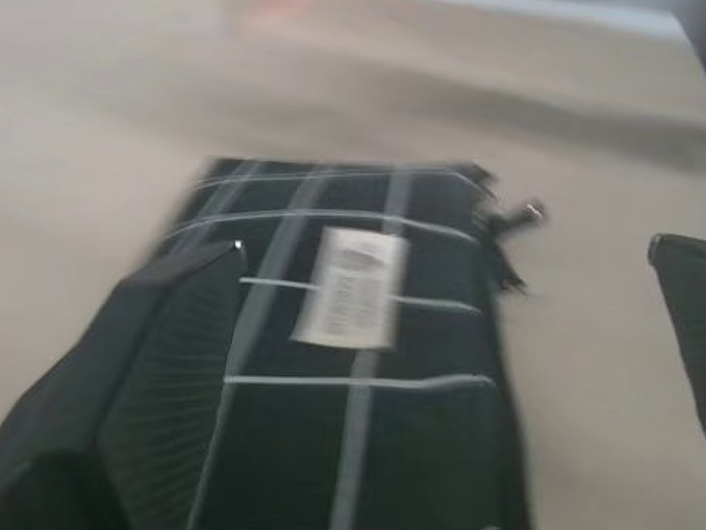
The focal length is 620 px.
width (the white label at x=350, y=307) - 3 cm.
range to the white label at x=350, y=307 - 19 cm.
